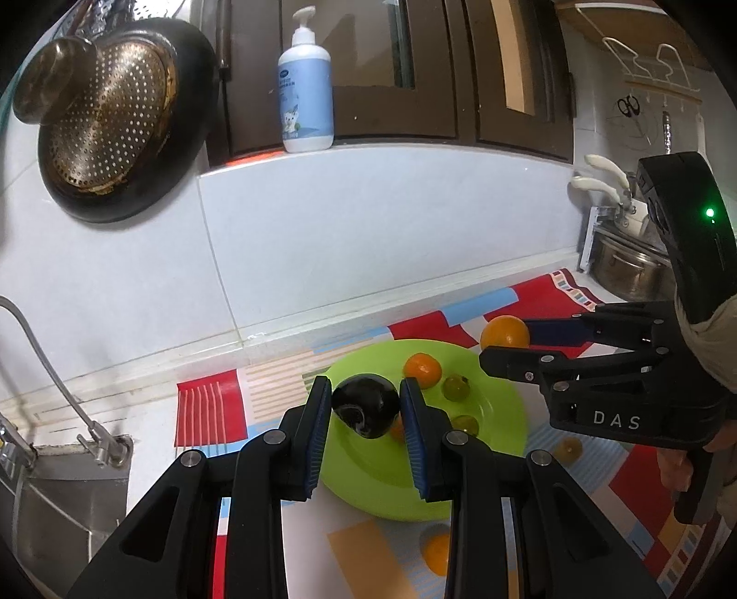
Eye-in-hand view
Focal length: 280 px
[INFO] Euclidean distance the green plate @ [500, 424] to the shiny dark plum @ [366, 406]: 191 millimetres.
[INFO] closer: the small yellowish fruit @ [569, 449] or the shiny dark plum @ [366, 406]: The shiny dark plum.
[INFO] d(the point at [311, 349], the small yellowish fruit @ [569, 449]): 310 millimetres.
